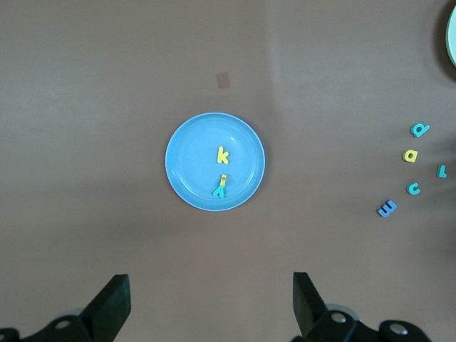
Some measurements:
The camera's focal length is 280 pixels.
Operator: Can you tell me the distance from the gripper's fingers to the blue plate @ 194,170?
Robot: around 41.6 cm
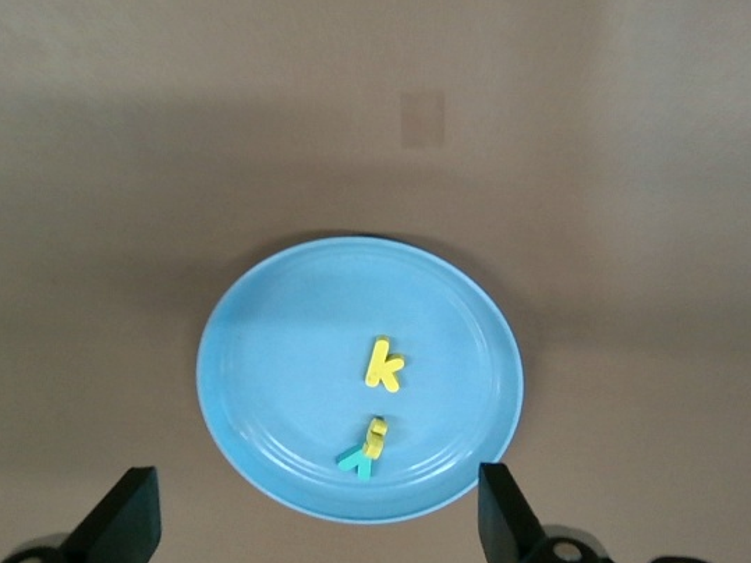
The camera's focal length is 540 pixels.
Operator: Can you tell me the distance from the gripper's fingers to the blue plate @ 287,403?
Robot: around 19.6 cm
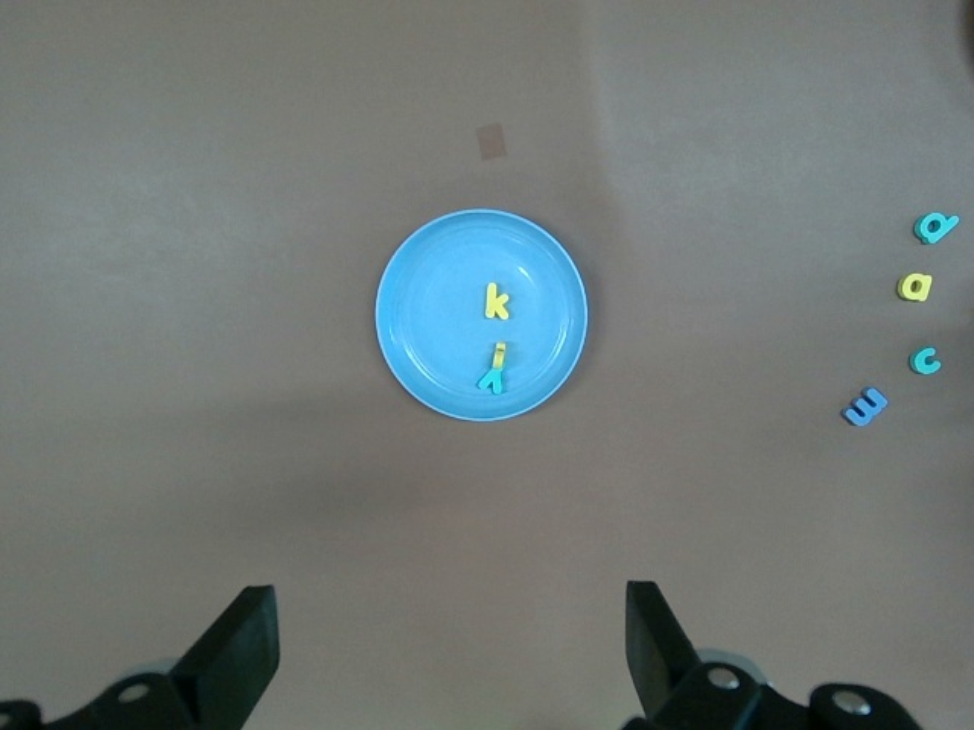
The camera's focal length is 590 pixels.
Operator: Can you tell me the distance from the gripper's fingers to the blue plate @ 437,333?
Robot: around 42.3 cm
